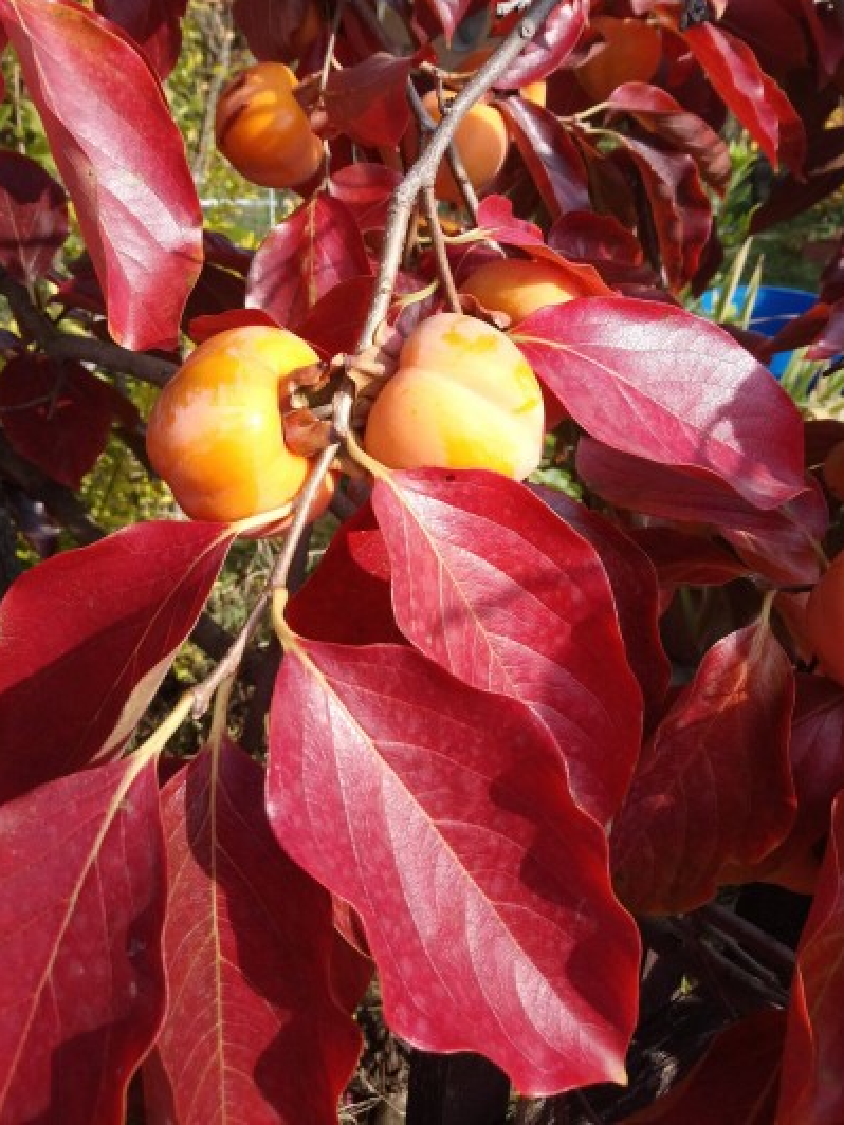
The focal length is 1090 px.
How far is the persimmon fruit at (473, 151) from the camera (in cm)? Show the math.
Edge pixels: (451, 92), (451, 202)
Physical size ~ 9.0 cm
Size in the image = 202 - 92 = 110 px
Distance = focal length * physical size / size in the image = 1090 * 9.0 / 110 = 89.2 cm
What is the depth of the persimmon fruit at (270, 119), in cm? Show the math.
Edge pixels: (271, 62), (271, 189)
Physical size ~ 9.5 cm
Size in the image = 189 - 62 = 127 px
Distance = focal length * physical size / size in the image = 1090 * 9.5 / 127 = 81.5 cm
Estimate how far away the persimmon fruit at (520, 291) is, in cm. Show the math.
Edge pixels: (469, 304), (556, 268)
Physical size ~ 5.1 cm
Size in the image = sqrt((556 - 469)**2 + (304 - 268)**2) = 94 px
Distance = focal length * physical size / size in the image = 1090 * 5.1 / 94 = 59.1 cm
